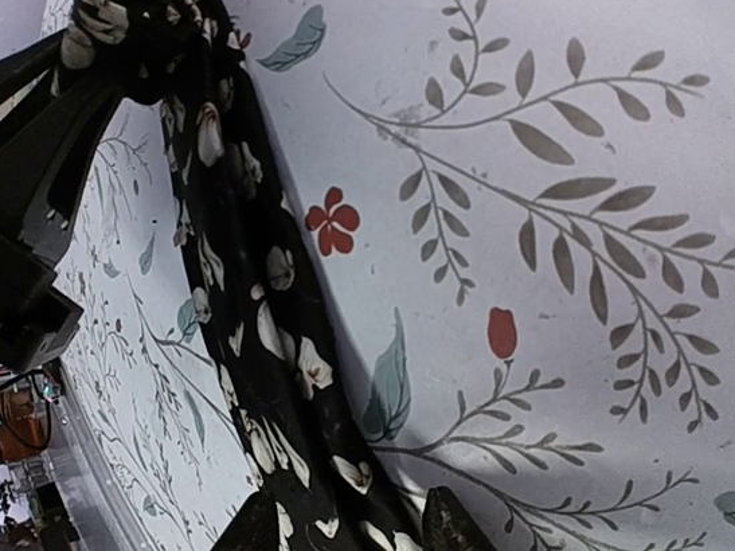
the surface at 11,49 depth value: 16.8 in
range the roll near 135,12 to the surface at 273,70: 1.9 in
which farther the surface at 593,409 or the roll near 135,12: The roll near 135,12
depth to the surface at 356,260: 4.1 in
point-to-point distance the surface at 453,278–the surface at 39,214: 4.5 in
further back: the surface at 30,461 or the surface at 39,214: The surface at 30,461
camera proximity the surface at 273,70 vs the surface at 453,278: The surface at 453,278
